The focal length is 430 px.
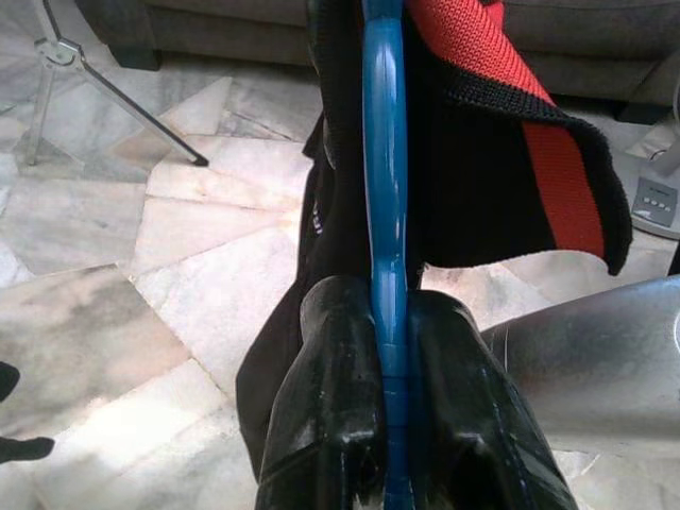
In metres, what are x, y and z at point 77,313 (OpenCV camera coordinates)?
(-0.578, 0.125, 0.917)

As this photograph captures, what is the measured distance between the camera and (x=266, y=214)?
1.102 meters

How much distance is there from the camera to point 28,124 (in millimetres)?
1234

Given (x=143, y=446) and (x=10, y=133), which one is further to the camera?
(x=10, y=133)

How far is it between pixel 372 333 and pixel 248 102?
1.409m

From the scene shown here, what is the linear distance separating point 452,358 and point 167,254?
3.436 feet

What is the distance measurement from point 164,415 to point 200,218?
483 millimetres

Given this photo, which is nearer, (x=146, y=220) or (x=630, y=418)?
(x=630, y=418)

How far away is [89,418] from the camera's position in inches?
31.56

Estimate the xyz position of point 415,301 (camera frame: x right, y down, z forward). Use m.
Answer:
(0.014, 0.009, 0.083)

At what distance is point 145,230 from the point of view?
3.449 feet

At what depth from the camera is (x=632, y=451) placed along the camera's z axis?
233 millimetres

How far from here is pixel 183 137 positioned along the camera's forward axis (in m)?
1.245

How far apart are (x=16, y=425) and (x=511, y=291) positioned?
1055 millimetres

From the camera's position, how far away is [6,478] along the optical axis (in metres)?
0.740

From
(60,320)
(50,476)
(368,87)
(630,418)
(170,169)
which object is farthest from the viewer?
(170,169)

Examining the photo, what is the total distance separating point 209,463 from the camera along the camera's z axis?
0.771 metres

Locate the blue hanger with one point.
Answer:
(385, 214)
